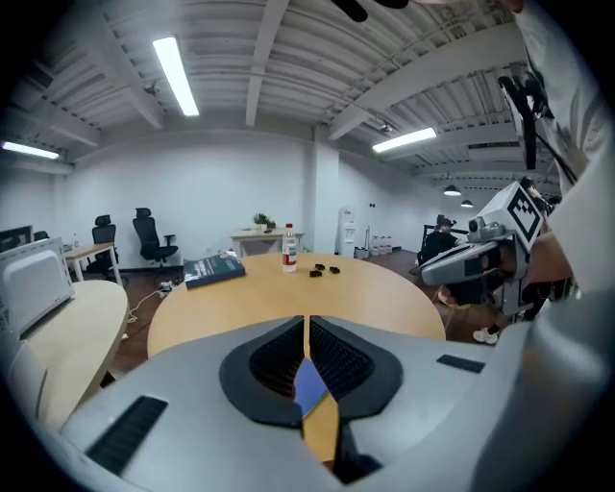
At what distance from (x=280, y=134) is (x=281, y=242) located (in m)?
2.205

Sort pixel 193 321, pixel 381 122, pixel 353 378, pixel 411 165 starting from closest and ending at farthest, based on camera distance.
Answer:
pixel 353 378
pixel 193 321
pixel 381 122
pixel 411 165

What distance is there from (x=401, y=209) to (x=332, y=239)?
9.841ft

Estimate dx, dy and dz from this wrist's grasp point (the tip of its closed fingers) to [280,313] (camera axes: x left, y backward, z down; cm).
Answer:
(9.1, -27.6, 14.0)

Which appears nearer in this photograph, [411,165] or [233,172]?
[233,172]

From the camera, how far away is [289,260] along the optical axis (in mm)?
670

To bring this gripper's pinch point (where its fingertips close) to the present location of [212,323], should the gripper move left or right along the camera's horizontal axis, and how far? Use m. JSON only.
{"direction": "left", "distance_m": 0.262}

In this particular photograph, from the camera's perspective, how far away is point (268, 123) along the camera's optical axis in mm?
2263

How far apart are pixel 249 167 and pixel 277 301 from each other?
275.4 centimetres

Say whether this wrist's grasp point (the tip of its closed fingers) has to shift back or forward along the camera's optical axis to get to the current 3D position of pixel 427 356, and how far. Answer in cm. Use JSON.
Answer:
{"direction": "back", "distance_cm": 6.7}

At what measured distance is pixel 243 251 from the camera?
8.796 feet

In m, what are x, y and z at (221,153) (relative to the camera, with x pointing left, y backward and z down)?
(1.588, -2.134, -1.679)

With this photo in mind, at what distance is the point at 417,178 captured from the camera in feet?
14.624

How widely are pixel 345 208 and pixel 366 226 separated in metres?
0.956

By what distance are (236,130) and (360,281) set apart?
3.114 m

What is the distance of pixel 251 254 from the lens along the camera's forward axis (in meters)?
2.777

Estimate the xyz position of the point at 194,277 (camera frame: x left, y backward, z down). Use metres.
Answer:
(0.455, -0.483, 0.125)

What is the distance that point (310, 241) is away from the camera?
314.8 cm

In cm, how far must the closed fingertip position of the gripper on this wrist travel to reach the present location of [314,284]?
47.2

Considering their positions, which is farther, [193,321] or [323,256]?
[323,256]

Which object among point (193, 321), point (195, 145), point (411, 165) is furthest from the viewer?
point (411, 165)

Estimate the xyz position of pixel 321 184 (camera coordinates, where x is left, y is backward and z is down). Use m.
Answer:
(-0.247, -2.810, -1.257)

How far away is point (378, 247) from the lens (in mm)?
3940

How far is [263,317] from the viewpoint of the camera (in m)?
0.365

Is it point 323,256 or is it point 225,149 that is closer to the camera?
point 323,256

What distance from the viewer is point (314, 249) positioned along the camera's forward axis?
3.077 metres

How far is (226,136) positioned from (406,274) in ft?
14.427
